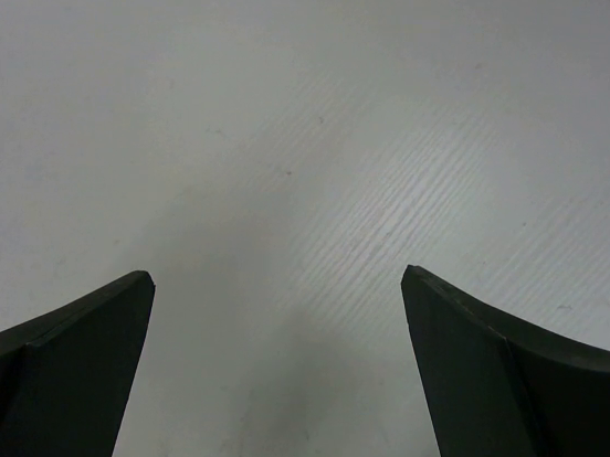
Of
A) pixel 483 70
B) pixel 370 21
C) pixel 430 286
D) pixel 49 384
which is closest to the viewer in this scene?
pixel 49 384

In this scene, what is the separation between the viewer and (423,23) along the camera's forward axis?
0.839ft

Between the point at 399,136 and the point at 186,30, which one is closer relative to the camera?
the point at 399,136

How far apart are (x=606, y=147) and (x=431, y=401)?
0.558 ft

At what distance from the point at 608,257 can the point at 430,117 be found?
0.110 metres

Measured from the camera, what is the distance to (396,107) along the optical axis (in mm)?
250

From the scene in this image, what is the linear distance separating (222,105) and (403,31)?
121 millimetres

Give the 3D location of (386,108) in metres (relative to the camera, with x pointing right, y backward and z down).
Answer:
(0.047, -0.252, -0.069)

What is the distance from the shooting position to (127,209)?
0.288 meters

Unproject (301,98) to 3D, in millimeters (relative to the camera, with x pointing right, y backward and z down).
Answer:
(-3, -268, -80)

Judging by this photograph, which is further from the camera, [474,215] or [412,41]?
[412,41]

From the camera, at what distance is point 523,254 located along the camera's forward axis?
21.6 centimetres

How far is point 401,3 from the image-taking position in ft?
0.860

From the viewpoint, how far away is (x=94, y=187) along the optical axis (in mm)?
300

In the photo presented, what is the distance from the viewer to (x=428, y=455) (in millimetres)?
210

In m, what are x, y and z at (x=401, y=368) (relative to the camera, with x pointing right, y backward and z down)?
(0.048, -0.221, 0.070)

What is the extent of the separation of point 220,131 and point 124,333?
0.595ft

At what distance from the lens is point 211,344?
25.2 centimetres

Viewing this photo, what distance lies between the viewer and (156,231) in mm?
278

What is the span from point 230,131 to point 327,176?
7.3 centimetres

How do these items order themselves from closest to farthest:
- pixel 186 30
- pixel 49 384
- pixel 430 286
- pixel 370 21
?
pixel 49 384 < pixel 430 286 < pixel 370 21 < pixel 186 30

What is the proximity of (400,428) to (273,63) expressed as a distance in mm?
225

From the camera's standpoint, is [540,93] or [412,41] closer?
[540,93]
